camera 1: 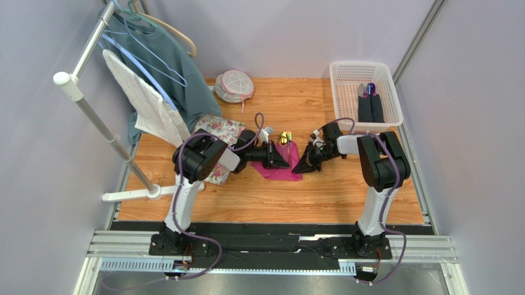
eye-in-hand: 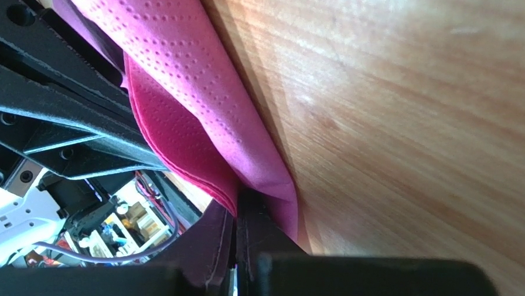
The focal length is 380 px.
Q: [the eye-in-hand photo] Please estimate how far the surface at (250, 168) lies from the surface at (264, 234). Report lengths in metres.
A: About 0.020 metres
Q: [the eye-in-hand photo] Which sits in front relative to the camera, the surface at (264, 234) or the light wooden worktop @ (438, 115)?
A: The light wooden worktop @ (438, 115)
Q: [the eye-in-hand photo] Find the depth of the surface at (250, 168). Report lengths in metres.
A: About 0.106 metres
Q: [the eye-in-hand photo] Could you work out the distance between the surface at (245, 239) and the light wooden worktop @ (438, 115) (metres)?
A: About 0.055 metres
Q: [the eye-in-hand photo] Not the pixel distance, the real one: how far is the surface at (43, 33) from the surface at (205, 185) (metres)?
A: About 0.083 metres
